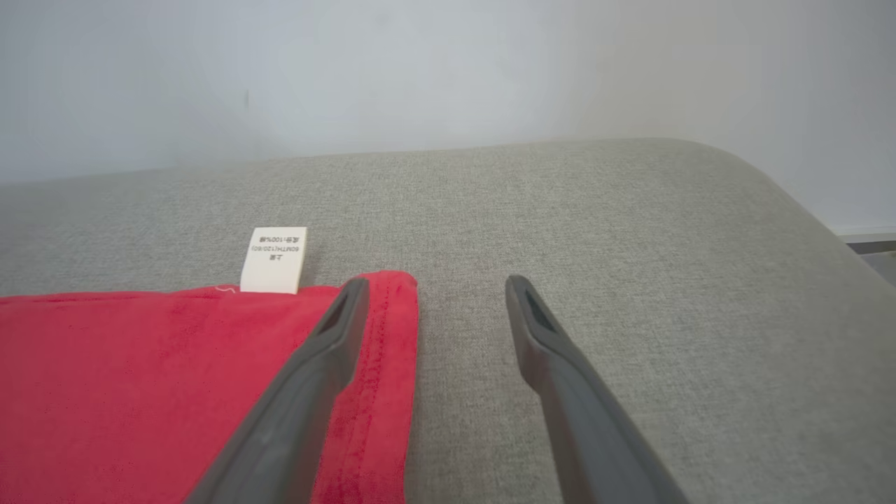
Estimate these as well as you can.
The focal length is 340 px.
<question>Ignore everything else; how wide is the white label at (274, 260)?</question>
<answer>2.6 centimetres.</answer>
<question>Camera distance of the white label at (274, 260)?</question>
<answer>15.8 centimetres.</answer>
